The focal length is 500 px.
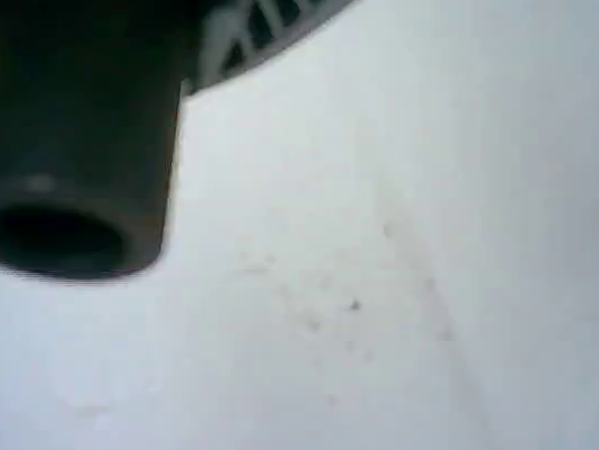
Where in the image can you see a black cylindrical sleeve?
(66, 155)

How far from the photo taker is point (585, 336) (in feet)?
0.692

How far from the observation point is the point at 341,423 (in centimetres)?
23.0

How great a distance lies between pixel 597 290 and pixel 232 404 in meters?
0.168

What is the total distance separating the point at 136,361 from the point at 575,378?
19.7cm

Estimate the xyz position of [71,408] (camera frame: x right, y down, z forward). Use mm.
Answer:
(-112, 90, 246)

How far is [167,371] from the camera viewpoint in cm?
23.8

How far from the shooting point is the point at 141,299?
0.235m

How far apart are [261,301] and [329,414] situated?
61 millimetres

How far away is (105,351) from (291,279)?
0.098 metres

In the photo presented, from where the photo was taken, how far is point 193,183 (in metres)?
0.224

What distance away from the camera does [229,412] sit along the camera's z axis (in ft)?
0.776

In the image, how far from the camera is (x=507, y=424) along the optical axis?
0.723 ft

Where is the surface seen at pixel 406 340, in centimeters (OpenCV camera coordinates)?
(4.7, 5.1, 22.0)

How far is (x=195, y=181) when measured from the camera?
0.732 ft
